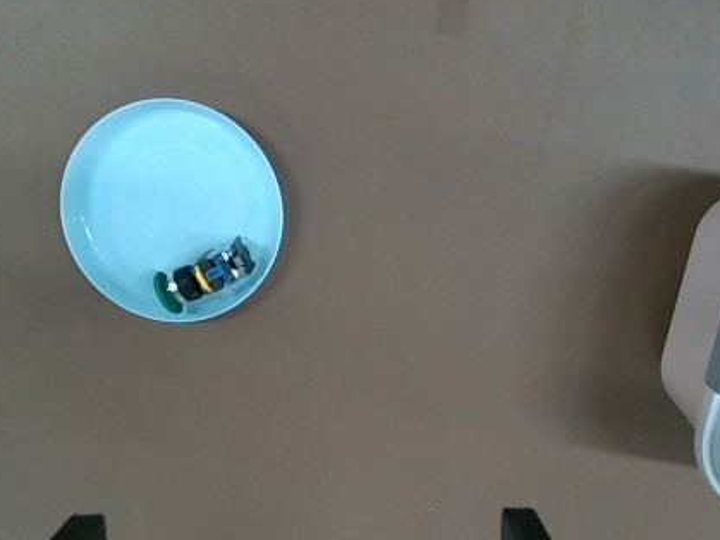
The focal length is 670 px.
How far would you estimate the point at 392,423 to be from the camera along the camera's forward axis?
599 millimetres

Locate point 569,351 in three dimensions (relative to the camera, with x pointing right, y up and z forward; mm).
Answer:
(182, -71, 579)

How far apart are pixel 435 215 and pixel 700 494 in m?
0.355

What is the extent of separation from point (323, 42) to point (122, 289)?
0.876 ft

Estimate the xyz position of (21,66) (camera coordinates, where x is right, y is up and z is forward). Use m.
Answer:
(-0.277, 0.166, 0.537)

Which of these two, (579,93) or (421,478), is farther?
(421,478)

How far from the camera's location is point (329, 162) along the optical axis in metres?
0.548

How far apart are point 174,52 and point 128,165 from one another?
0.100m

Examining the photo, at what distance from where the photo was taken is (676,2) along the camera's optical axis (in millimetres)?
514

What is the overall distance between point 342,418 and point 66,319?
26.2 cm

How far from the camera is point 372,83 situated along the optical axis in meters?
0.533

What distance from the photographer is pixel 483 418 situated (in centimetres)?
59.6

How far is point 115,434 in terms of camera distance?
60.9 cm

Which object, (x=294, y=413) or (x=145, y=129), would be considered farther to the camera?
(x=294, y=413)

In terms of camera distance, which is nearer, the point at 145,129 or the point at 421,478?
the point at 145,129

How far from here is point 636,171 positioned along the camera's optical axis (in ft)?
1.783

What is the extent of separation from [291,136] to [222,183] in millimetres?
69

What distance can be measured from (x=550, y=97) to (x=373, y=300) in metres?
0.219

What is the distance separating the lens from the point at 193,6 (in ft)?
1.718

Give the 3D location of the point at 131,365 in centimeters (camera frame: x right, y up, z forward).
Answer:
(-20.5, -8.6, 59.3)

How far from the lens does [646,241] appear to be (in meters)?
0.556
